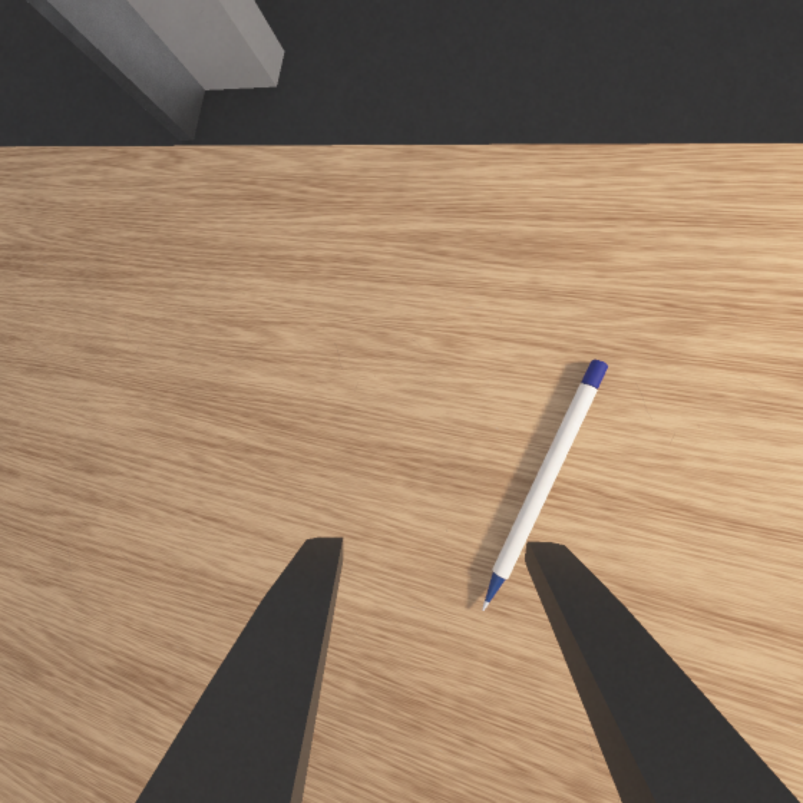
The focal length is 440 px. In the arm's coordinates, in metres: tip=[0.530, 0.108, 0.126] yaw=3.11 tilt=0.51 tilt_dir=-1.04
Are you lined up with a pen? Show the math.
Pen: pixel (545, 476)
Going straight down, the gripper lands at: (490, 490)
Gap right in the image ≈ 0.030 m
Gap up in the image ≈ 0.009 m
Image right, in the arm's axes = (cos(yaw), sin(yaw)) = (cos(3.11), sin(3.11)) = (-1.000, 0.032)
Image up, in the arm's axes = (-sin(yaw), cos(yaw)) = (-0.032, -1.000)
Move = gap right · image right + gap up · image up = 0.030 · (-1.000, 0.032) + 0.009 · (-0.032, -1.000) = (-0.030, -0.008) m
Target = tip + move = (0.530, 0.108) + (-0.030, -0.008) = (0.500, 0.100) m
Distance to move = √((-0.030)² + (-0.008)²) = 0.031 m
Lined up (within 0.02 m)? 0.031 ≥ 0.02, so no
